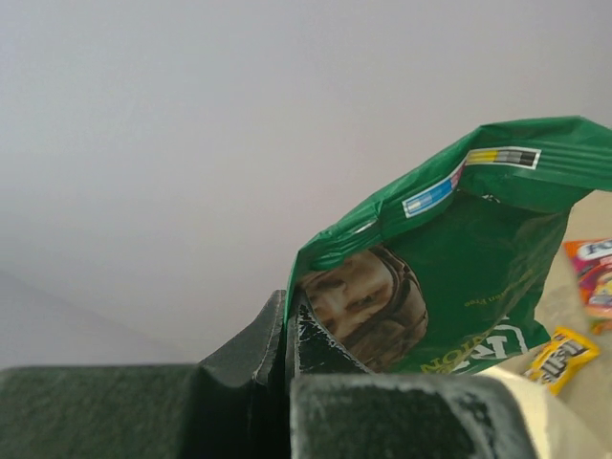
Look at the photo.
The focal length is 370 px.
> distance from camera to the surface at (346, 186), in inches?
The camera is 25.0 in from the surface at (346, 186).
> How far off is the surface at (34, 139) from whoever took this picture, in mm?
It's about 494 mm away.
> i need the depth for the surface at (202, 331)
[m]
I'd say 0.736 m.
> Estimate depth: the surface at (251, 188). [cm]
Approximately 59.5 cm.
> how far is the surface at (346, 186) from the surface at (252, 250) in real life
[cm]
Estimated: 19.8 cm.
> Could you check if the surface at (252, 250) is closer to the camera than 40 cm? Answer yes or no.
no
